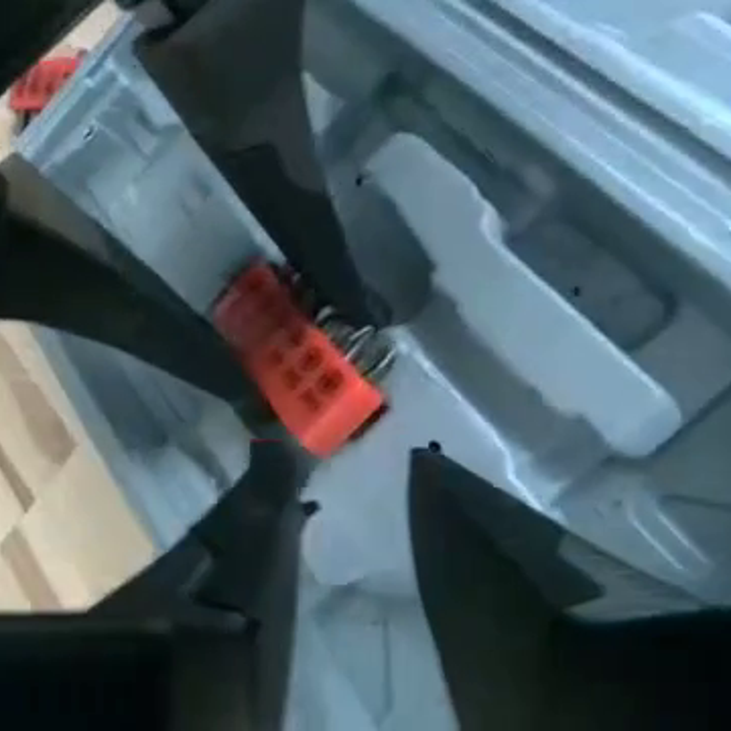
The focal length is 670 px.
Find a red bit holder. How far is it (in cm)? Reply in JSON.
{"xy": [327, 403], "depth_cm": 13.2}
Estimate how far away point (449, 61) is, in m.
0.147
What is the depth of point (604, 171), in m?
0.127
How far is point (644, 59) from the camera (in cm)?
13.5
